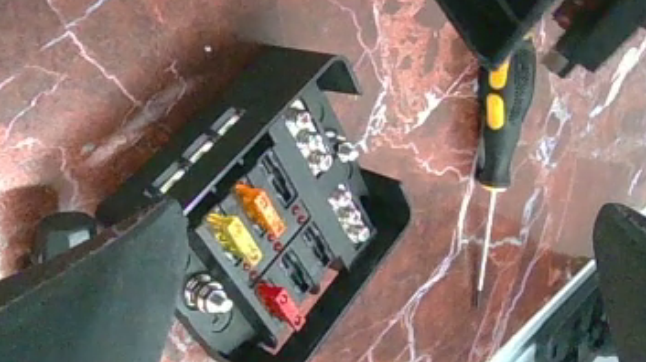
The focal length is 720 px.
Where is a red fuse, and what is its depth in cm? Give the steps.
Location: (273, 297)
Endpoints: (263, 282), (297, 327)
Size in the image = sqrt((297 - 263)^2 + (327 - 282)^2) = 56 px
True size: about 1.9 cm
Depth = focal length * true size / size in the image = 720 * 1.9 / 56 = 24.4 cm
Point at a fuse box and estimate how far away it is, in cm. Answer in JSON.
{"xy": [293, 227], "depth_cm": 24.2}
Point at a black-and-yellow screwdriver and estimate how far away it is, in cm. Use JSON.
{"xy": [506, 86], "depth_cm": 35.3}
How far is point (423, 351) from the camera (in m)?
0.371
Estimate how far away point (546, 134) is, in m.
0.436
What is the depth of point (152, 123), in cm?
22.0
